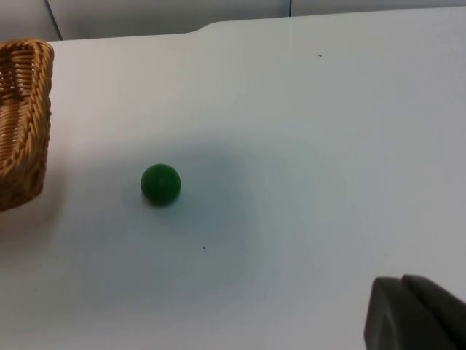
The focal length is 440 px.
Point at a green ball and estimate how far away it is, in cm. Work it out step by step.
Pixel: (161, 182)
Endpoints: (160, 164), (160, 205)
Size in pixels = 205 - 164 = 41 px
True size ≈ 4.4 cm
Distance from the camera = focal length * true size / size in pixels = 440 * 4.4 / 41 = 47.2 cm
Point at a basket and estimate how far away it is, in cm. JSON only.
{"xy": [26, 60], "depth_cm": 48.4}
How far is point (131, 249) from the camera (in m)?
0.456
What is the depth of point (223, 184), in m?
0.510
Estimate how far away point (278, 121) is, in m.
0.582
